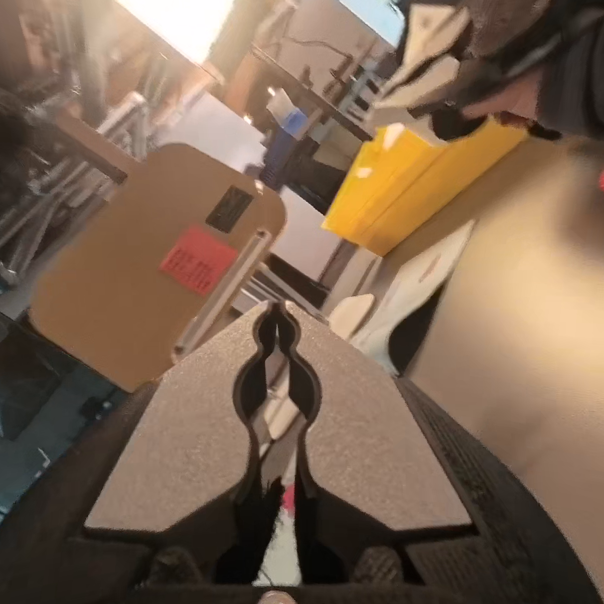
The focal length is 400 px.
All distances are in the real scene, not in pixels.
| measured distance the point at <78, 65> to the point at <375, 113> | 354 centimetres. |
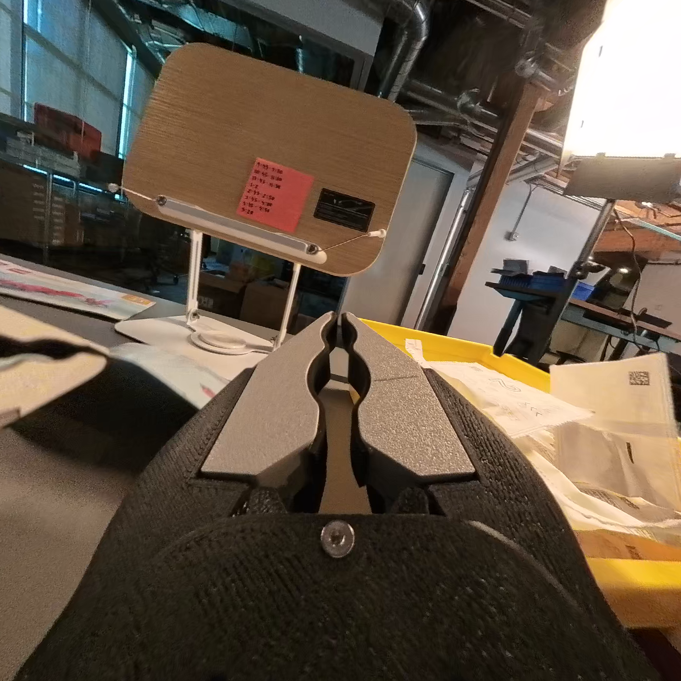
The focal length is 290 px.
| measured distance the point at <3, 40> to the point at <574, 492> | 500 centimetres. |
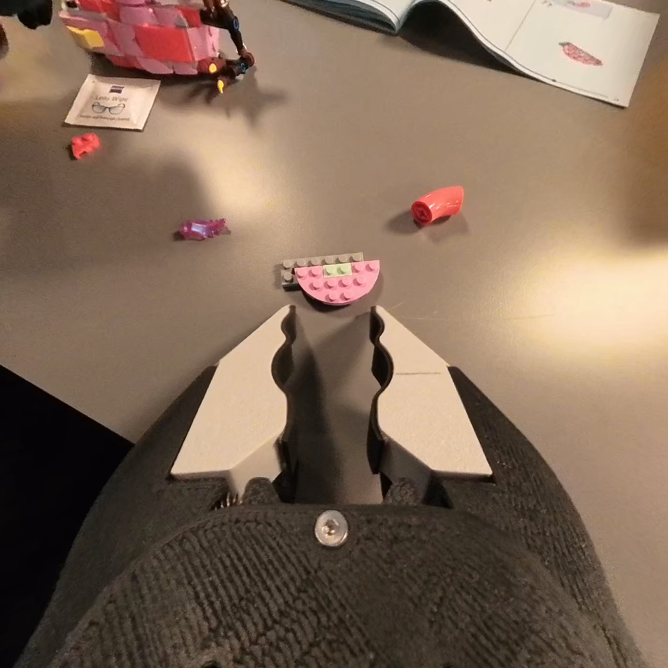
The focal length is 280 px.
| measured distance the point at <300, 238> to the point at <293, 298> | 4 centimetres. |
